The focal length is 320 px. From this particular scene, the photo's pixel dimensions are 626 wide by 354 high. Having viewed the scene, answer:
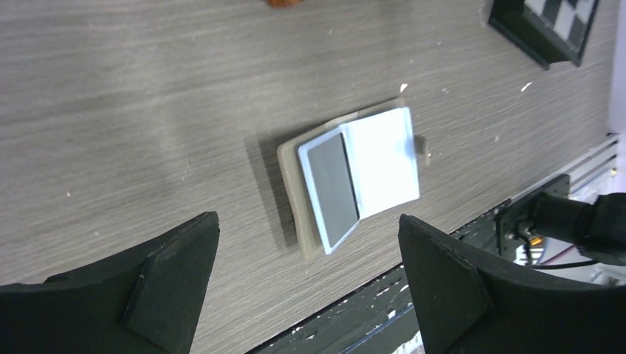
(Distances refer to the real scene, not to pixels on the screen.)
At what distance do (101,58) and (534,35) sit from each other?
17.36 inches

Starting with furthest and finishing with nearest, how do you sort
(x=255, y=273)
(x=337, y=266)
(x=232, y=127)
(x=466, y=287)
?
(x=337, y=266) → (x=255, y=273) → (x=232, y=127) → (x=466, y=287)

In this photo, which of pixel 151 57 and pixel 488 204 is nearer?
pixel 151 57

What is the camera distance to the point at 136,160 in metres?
0.21

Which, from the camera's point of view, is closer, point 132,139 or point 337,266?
point 132,139

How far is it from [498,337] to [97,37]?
242 millimetres

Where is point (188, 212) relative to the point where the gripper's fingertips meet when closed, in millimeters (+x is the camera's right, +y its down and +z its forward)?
(-89, 7, 87)

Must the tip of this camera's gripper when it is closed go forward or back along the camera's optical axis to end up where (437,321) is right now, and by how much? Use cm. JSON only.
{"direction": "back", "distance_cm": 4.7}

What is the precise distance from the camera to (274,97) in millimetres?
255

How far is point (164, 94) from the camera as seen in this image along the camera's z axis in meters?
0.21

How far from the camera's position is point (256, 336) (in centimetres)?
28.6

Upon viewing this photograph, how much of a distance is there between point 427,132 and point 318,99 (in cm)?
14.4

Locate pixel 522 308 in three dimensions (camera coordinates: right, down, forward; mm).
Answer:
(40, 25, 61)

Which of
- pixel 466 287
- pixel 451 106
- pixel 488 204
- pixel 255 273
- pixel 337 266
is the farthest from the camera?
pixel 488 204

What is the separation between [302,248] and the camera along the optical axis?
27.0 cm

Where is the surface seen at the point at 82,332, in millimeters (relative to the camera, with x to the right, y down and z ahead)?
(-45, 30, 61)

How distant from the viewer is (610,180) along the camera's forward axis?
646 millimetres

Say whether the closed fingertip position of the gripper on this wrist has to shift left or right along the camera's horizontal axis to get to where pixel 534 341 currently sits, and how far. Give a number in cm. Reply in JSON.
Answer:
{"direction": "right", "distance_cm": 4.6}

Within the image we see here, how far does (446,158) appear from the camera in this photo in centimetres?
37.4

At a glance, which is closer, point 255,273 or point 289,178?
point 289,178

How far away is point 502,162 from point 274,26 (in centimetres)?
36.1

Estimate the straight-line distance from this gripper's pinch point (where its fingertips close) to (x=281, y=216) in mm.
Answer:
130

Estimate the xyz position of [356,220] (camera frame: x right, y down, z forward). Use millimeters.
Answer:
(41, 40, 300)

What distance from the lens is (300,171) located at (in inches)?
9.68

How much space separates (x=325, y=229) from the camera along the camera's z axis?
0.848 feet

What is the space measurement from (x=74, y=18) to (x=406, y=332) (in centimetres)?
43.4

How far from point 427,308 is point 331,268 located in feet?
0.69
